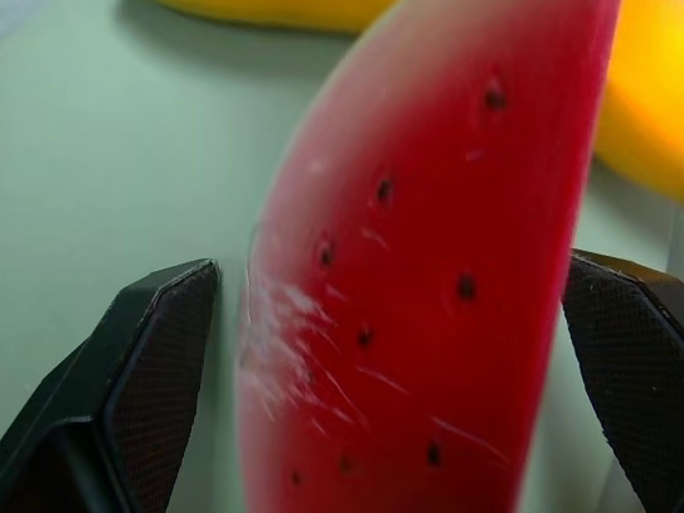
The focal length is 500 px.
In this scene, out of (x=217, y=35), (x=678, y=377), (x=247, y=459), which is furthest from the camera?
(x=217, y=35)

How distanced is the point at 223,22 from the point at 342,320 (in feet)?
0.269

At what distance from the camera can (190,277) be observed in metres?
0.086

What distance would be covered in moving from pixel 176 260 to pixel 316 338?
4.4 cm

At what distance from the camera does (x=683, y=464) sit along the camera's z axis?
0.212 ft

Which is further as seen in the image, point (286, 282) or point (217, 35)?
point (217, 35)

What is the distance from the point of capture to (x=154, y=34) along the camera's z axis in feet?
0.371

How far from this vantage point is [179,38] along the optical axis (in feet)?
0.374

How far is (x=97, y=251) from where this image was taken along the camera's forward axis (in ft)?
0.333

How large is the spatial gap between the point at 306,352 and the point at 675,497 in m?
0.053

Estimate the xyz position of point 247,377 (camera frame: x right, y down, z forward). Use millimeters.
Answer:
(-17, 21, 88)

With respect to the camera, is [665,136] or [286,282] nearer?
[286,282]

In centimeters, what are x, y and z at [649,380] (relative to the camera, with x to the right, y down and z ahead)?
(4.4, 1.8, 7.1)

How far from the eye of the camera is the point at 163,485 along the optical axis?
7.1cm

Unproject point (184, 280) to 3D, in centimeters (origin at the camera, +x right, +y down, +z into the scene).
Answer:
(-2.7, 0.4, 8.4)

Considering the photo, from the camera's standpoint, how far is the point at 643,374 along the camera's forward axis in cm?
7.2

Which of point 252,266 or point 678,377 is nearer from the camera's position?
point 678,377

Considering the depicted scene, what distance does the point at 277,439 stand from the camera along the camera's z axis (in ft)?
0.267

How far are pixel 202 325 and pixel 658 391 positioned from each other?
0.235 feet

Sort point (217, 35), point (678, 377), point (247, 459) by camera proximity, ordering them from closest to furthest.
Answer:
point (678, 377) < point (247, 459) < point (217, 35)

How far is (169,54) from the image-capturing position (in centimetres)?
11.4

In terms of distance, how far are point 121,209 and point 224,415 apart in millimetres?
48
